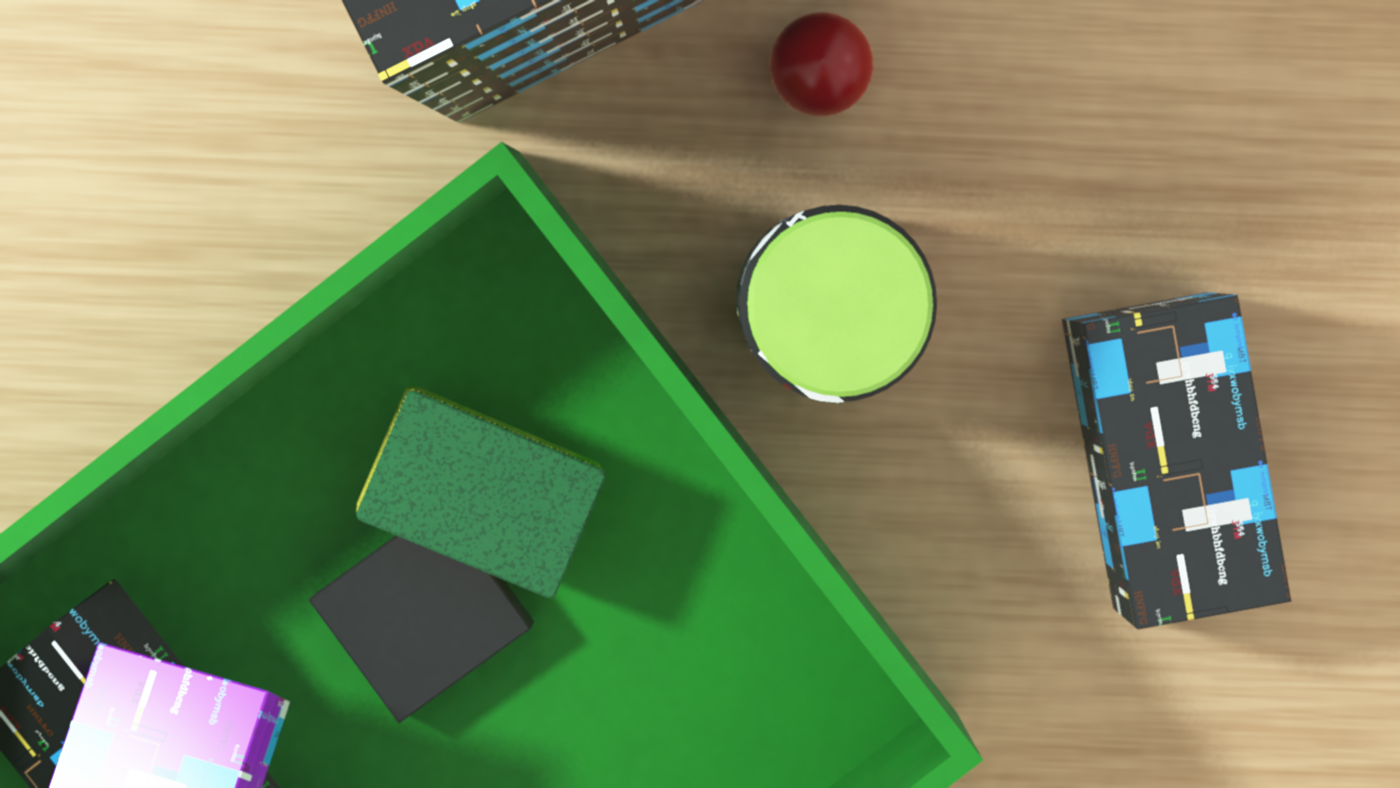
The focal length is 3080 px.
what depth is the sponge at (480, 491) at
Report lengths in meters. -> around 1.23 meters
How far from the camera would you say the box at (418, 621) is, in meters? -> around 1.27 meters
Kindly provide the distance between pixel (247, 440) and pixel (1388, 10). Report lengths in meters. -> around 0.51 meters
How far is pixel (247, 440) from me, looking through this camera, in meters? -> around 1.29 meters
Checking: how far is the jar at (837, 302) from my camera right now, in meters? -> around 1.16 meters
Between the box at (418, 621) and the jar at (837, 302), what's the distance, in meters? -> around 0.24 meters
what depth is pixel (1388, 10) at
Report lengths in meters. -> around 1.29 meters
